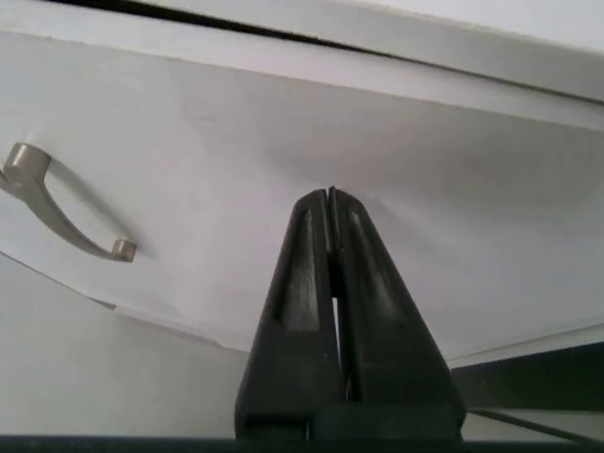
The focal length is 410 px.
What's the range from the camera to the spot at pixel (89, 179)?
7.3 in
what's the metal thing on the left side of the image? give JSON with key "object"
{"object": "curved metal handle"}
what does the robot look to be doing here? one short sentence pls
It seems to be working near a white drawer or door front, possibly to open or close it.
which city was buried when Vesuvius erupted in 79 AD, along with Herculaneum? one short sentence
Pompeii was buried along with Herculaneum.
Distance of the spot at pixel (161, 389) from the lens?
34.1 in
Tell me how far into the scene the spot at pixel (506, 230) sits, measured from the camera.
5.4 in
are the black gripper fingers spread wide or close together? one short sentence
The gripper fingers are close together, nearly shut.
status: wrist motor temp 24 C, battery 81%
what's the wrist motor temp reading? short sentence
The wrist motor temperature is 24 C.
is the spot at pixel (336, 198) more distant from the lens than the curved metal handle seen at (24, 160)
No
